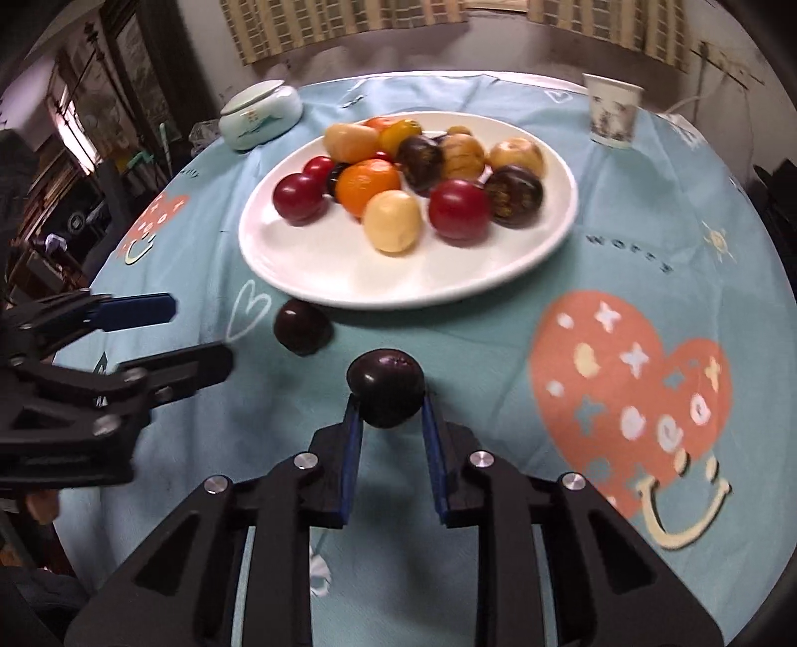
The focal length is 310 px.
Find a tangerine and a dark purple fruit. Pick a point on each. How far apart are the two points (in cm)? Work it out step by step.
Tangerine: at (366, 178), depth ≈ 18.8 cm
Dark purple fruit: at (388, 385), depth ≈ 11.0 cm
Difference across the image ≈ 12.1 cm
Depth difference = 18.8 − 11.0 = 7.8 cm
Straight-line distance = √(difference across the image² + depth difference²) = √(12.1² + 7.8²) = 14.4 cm
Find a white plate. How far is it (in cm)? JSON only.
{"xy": [325, 261], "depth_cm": 20.0}
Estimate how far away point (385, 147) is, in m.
0.22
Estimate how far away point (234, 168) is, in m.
0.34
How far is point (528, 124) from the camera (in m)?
0.27
